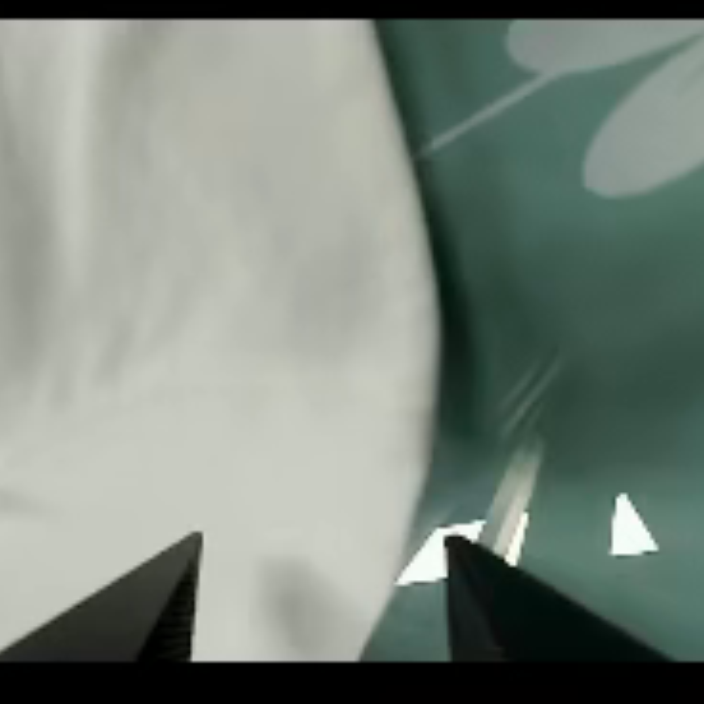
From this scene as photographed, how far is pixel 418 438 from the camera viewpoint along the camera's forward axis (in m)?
0.169

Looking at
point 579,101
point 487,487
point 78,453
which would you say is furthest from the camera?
point 78,453

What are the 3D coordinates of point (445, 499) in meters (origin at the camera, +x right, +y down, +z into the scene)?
(0.019, 0.029, 0.174)

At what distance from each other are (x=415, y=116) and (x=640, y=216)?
3.8cm

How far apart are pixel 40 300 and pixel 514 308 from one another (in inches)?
5.06

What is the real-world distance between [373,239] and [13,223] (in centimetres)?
10.2

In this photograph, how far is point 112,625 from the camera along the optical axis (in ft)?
0.461

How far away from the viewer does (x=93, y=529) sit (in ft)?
0.763

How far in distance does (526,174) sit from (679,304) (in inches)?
1.19

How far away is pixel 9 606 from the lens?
0.251m

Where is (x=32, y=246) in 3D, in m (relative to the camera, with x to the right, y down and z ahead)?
(-0.078, -0.026, 0.213)

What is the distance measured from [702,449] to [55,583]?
0.177 m

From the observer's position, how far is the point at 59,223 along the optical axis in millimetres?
204

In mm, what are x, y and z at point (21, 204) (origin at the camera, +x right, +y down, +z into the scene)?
(-79, -35, 207)

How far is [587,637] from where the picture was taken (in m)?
0.140

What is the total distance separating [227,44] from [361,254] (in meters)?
0.043

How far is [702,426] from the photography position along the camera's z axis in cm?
14.3

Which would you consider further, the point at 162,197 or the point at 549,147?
the point at 162,197

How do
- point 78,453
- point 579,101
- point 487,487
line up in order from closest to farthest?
point 579,101, point 487,487, point 78,453

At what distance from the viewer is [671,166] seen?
125 millimetres

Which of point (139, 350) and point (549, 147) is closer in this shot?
point (549, 147)

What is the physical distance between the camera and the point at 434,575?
184mm

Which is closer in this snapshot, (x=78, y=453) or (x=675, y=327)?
(x=675, y=327)
